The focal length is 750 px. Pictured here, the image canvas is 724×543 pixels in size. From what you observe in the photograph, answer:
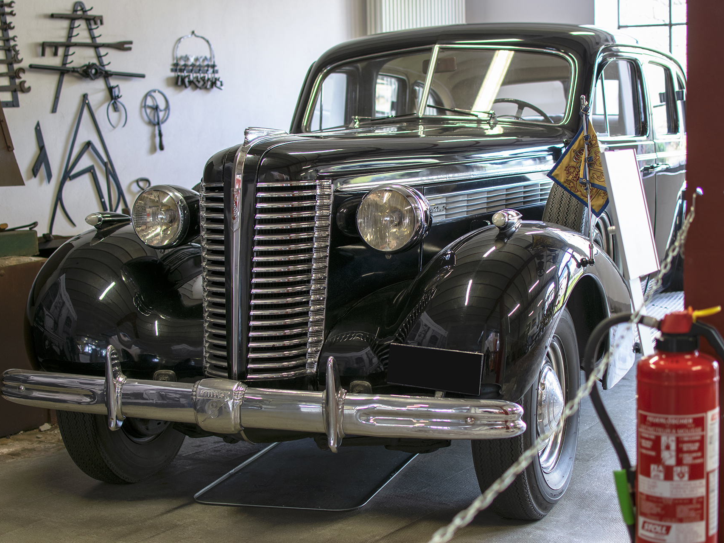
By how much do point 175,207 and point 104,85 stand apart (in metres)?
3.69

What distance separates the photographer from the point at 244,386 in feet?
7.02

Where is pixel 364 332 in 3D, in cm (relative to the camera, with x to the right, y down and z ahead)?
(1, 18, 225)

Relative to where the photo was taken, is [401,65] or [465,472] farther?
[401,65]

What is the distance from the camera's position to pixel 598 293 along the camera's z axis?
266 centimetres

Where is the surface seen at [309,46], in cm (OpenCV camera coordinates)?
(-57, -241, 807)

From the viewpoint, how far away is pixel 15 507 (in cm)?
273

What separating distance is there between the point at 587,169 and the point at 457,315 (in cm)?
97

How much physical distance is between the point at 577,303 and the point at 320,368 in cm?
106

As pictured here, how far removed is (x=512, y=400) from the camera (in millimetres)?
2059

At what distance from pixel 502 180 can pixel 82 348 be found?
170cm

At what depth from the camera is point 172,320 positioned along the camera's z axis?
249 centimetres

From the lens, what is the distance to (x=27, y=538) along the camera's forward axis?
2460 millimetres

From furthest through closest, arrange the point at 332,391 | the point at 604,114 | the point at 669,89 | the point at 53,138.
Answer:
the point at 53,138, the point at 669,89, the point at 604,114, the point at 332,391

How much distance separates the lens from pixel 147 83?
6259 millimetres

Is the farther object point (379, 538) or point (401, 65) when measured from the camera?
point (401, 65)

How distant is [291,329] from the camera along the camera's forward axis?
2298 mm

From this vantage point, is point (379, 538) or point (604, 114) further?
point (604, 114)

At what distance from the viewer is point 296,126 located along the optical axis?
397 cm

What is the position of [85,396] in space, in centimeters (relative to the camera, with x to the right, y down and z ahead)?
(-84, 38, 228)

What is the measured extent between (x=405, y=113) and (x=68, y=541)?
2310 mm

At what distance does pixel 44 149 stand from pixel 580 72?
3.87m

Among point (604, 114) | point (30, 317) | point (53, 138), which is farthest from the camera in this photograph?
point (53, 138)
